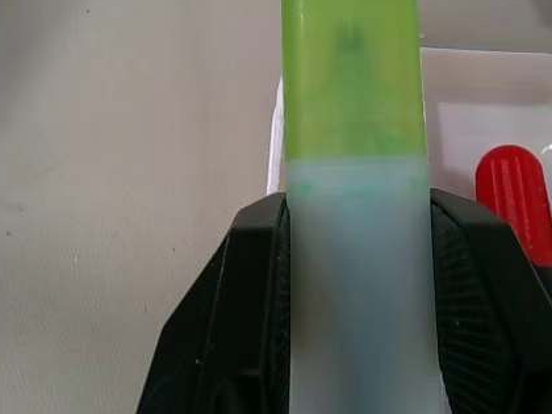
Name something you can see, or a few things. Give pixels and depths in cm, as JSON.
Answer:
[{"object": "green highlighter", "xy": [354, 86], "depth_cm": 9.0}]

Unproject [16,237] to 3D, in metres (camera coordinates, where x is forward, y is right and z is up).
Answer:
(0.153, -0.073, -0.008)

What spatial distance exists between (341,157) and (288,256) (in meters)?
0.019

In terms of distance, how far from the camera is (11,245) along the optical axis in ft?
0.499

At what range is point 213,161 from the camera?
156mm

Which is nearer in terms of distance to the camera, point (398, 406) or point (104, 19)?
point (398, 406)

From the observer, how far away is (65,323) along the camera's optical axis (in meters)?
0.144

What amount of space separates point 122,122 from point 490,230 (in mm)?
123

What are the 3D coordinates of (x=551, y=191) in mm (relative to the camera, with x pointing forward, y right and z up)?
(152, 84, 5)

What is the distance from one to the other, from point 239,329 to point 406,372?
0.112 ft

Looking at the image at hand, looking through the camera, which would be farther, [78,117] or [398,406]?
[78,117]

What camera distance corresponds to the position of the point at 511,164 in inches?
5.67

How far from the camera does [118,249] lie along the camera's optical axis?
0.150 m

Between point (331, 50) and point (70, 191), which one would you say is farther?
point (70, 191)

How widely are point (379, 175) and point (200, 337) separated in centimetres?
4.0

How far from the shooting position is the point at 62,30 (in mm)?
175

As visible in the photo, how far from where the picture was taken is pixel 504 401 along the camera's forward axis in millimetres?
60

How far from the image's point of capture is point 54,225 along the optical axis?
15.3cm
